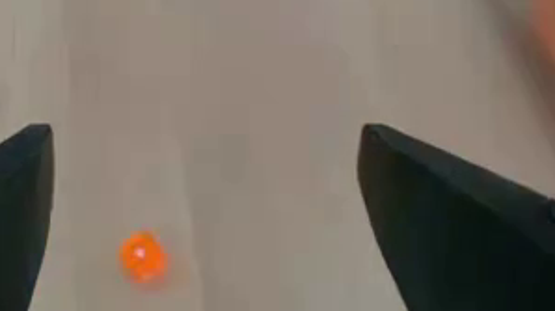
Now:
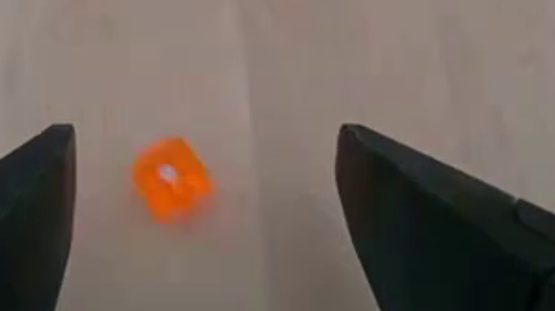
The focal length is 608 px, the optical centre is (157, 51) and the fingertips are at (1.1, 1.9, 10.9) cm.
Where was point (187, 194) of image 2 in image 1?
[151, 267]
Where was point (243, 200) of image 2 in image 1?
[190, 275]
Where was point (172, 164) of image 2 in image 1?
[142, 247]
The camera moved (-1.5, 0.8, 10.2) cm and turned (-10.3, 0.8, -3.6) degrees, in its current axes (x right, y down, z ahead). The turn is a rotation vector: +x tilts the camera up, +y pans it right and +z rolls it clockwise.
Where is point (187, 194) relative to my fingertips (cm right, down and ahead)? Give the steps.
In image 1: (151, 267)
Lens distortion: small
With the camera's turn undone = (151, 267) rotated by (10.3, -0.8, 3.6) degrees = (133, 149)
Parallax in x = 133 − 187 = -54 px
Pixels from centre = 133 − 157 = -24 px
Depth = (focal length × move right − pixels from centre × move ahead) ÷ parallax = (608 × (-1.5) − (-24) × 10.2) ÷ (-54) = (-912 − (-244.8)) ÷ (-54) = -667.2 ÷ (-54) = 12.4 cm
Right of the camera = (x − centre x) × depth ÷ focal length = (187 − 157) × 12.4 ÷ 608 = 0.6 cm
Down from the camera = (y − centre y) × depth ÷ focal length = (194 − 51) × 12.4 ÷ 608 = 2.9 cm
Offset = (right, down, depth) − fingertips = (0.6, 2.9, 12.4) − (1.1, 1.9, 10.9) = (-0.5, 1.0, 1.5) cm
Between the fingers? maybe
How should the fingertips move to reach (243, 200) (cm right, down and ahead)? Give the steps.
In image 1: (190, 275)
Lens distortion: small
With the camera's turn undone = (190, 275) rotated by (10.3, -0.8, 3.6) degrees = (170, 159)
Parallax in x = 170 − 243 = -73 px
Pixels from centre = 170 − 157 = 13 px
Depth = (focal length × move right − pixels from centre × move ahead) ÷ parallax = (608 × (-1.5) − 13 × 10.2) ÷ (-73) = (-912 − 132.6) ÷ (-73) = -1044.6 ÷ (-73) = 14.3 cm
Right of the camera = (x − centre x) × depth ÷ focal length = (243 − 157) × 14.3 ÷ 608 = 2.0 cm
Down from the camera = (y − centre y) × depth ÷ focal length = (200 − 51) × 14.3 ÷ 608 = 3.5 cm
Offset = (right, down, depth) − fingertips = (2.0, 3.5, 14.3) − (1.1, 1.9, 10.9) = (0.9, 1.6, 3.4) cm
Between the fingers? no
